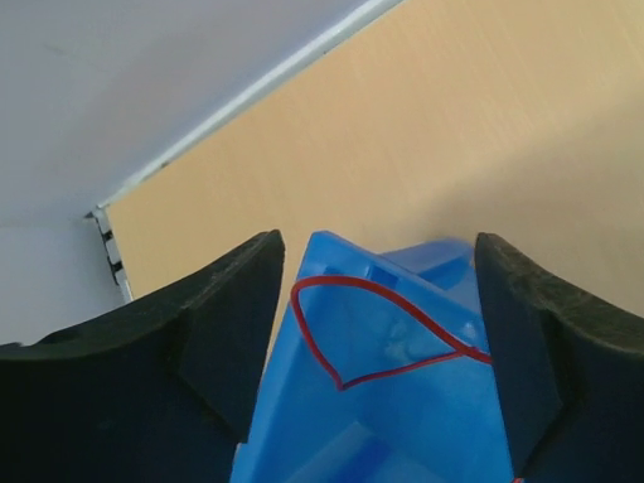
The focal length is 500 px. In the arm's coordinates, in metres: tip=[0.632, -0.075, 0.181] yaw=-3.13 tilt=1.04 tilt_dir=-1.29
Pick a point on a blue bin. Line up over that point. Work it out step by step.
Blue bin: at (425, 425)
Where the gripper would land: (494, 236)
Error right in the picture ≈ -0.045 m
Error up in the picture ≈ -0.113 m
Picture right, in the arm's axes = (cos(yaw), sin(yaw)) = (cos(-3.13), sin(-3.13)) = (-1.000, -0.012)
Picture up, in the arm's axes = (-sin(yaw), cos(yaw)) = (0.012, -1.000)
Move = error right × picture right + error up × picture up = -0.045 × (-1.000, -0.012) + (-0.113) × (0.012, -1.000) = (0.044, 0.114) m
Target = tip + move = (0.632, -0.075) + (0.044, 0.114) = (0.676, 0.039) m
Distance to move = √(0.044² + 0.114²) = 0.122 m
Lined up already (within 0.02 m)? 0.122 ≥ 0.02, so no
